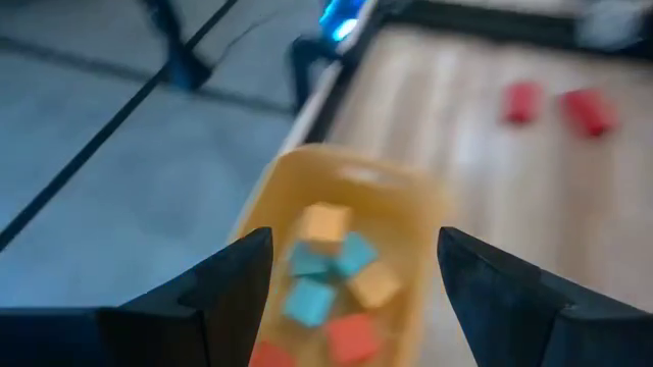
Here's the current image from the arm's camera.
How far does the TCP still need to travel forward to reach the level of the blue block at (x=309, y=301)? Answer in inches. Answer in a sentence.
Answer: The approach-axis offset between the TCP and the blue block at (x=309, y=301) is 4.0in.
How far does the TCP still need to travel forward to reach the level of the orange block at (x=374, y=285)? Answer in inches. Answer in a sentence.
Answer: The approach-axis offset between the TCP and the orange block at (x=374, y=285) is 4.3in.
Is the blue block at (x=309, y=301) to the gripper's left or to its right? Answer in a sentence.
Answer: From the hand's current position, the blue block at (x=309, y=301) is to the left.
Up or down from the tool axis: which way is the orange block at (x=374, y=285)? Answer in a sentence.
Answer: To aim directly at the orange block at (x=374, y=285), the end effector must shift, in its own frame, down.
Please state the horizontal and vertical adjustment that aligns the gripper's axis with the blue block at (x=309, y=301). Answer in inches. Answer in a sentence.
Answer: In gripper coordinates, pointing the fingers straight at the blue block at (x=309, y=301) calls for a shift of 1.0in left and 4.2in down.
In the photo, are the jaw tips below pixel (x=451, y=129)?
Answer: Yes.
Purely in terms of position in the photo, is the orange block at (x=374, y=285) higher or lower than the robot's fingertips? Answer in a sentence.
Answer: In the photo, the orange block at (x=374, y=285) appears lower than the robot's fingertips.
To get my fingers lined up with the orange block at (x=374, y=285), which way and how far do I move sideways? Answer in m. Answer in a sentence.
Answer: For the fingers to line up with the orange block at (x=374, y=285), the hand should shift 0.024m right.
